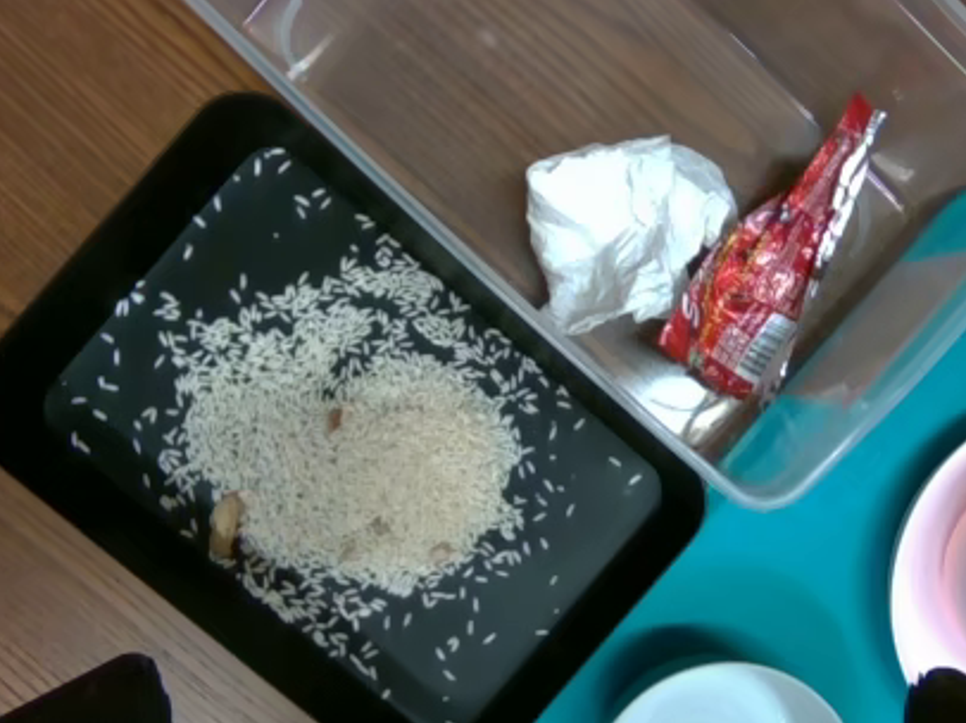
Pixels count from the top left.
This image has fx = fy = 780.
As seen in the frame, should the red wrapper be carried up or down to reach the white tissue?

up

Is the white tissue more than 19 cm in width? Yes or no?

No

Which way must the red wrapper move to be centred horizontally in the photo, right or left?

left

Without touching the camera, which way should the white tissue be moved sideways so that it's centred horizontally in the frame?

left

